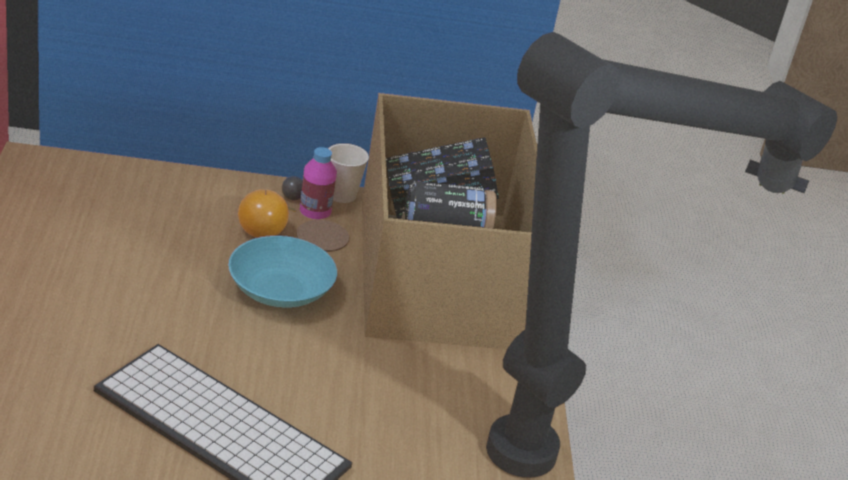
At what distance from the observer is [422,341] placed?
6.875 ft

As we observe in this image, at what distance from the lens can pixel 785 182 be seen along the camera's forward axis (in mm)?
1939

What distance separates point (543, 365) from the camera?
1.79m

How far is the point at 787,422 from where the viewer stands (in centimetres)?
311.7

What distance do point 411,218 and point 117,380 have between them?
19.72 inches

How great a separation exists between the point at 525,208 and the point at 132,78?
91.1cm

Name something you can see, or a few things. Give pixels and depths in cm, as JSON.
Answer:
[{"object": "jar", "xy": [450, 205], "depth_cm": 206.3}, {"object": "bottle", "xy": [318, 185], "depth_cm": 228.6}]

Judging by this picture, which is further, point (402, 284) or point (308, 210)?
point (308, 210)

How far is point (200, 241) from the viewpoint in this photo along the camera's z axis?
2221 mm

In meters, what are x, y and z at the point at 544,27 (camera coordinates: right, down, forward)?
(0.234, -0.412, 2.613)

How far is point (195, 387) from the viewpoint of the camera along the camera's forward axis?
1906 millimetres

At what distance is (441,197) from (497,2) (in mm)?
659

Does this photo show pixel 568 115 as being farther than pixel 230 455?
No

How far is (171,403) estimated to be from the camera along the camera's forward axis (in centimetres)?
187.2

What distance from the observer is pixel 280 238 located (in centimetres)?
219.2

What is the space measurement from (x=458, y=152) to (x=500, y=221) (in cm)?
23.2

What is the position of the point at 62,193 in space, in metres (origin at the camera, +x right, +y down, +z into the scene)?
(-0.610, -0.078, 2.272)

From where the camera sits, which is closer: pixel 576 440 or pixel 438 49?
pixel 438 49
